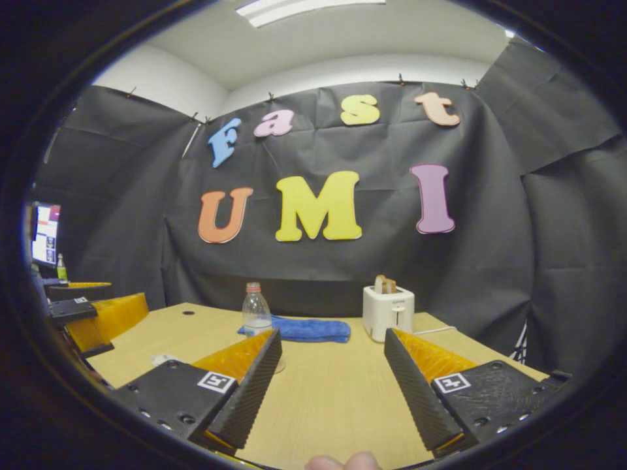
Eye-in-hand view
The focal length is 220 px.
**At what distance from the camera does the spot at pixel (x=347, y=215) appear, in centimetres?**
85.0 centimetres

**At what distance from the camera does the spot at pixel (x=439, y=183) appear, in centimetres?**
74.9 centimetres

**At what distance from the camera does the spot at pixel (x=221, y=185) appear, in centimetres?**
100.8 centimetres

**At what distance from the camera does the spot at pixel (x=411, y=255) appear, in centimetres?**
76.2 centimetres

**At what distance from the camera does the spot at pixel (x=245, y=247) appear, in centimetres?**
92.6 centimetres

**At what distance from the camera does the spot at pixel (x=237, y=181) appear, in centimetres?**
98.7 centimetres

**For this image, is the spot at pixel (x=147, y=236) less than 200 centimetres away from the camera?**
Yes

